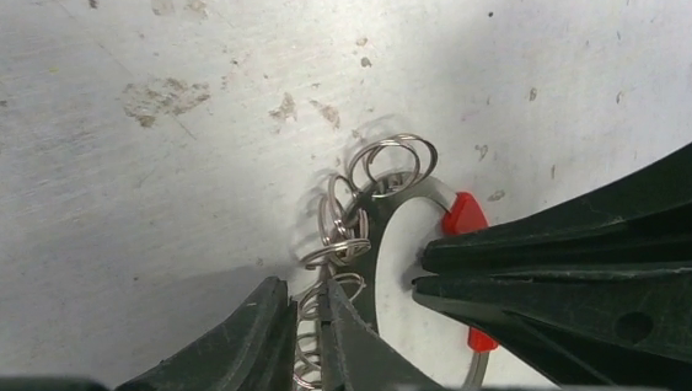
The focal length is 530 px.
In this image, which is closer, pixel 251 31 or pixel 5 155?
pixel 5 155

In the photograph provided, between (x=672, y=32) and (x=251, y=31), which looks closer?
(x=251, y=31)

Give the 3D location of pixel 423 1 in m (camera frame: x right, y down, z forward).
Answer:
(0.025, -0.063, 0.178)

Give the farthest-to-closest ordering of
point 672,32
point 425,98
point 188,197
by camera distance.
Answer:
point 672,32, point 425,98, point 188,197

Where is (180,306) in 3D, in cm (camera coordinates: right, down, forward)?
(-4.6, 3.1, 14.3)

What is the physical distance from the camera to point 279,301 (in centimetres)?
12.1

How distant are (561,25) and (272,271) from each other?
0.534 feet

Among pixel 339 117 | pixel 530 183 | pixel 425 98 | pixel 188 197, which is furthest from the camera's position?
pixel 530 183

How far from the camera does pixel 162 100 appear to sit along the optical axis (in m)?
0.129

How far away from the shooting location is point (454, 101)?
19.8 centimetres

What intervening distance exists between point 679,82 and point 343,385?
328mm

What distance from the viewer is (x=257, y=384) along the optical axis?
85 millimetres

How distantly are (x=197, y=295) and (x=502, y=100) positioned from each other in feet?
0.462

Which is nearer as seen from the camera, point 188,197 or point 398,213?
point 188,197

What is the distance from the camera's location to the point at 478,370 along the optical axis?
0.249 metres

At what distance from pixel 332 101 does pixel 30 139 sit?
0.083m

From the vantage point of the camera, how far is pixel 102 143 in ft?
0.401

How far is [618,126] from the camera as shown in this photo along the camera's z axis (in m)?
0.285

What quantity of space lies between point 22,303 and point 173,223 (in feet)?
0.130

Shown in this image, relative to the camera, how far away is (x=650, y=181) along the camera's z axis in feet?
0.483

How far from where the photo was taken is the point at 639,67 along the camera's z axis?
284 millimetres

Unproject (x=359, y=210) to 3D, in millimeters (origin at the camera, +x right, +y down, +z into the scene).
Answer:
(4, 5, 178)

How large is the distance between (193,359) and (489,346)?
18.2cm
